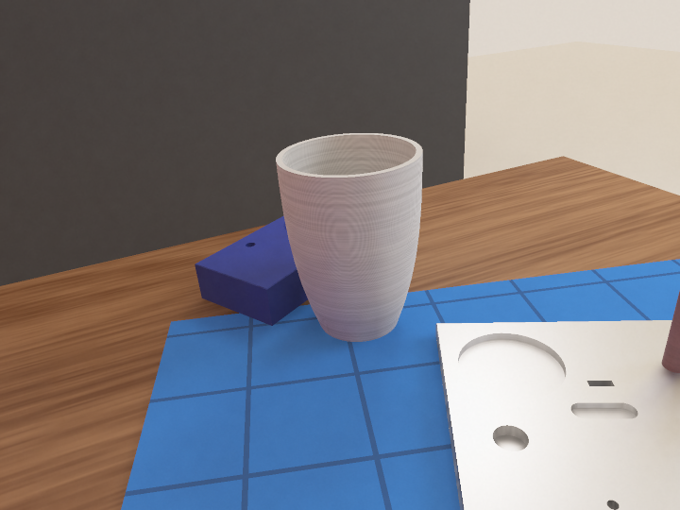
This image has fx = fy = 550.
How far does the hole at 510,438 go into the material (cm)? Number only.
0.6
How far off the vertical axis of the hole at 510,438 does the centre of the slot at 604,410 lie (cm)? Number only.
4.8
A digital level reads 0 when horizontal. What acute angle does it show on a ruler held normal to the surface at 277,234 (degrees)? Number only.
90
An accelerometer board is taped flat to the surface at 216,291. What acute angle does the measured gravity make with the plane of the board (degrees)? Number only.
0
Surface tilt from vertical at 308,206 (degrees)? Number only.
1
